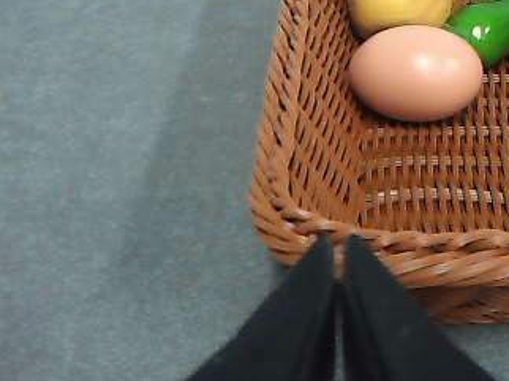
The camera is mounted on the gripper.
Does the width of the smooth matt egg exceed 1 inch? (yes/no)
yes
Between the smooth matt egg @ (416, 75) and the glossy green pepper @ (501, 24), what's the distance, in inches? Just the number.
2.8
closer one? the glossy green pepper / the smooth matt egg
smooth matt egg
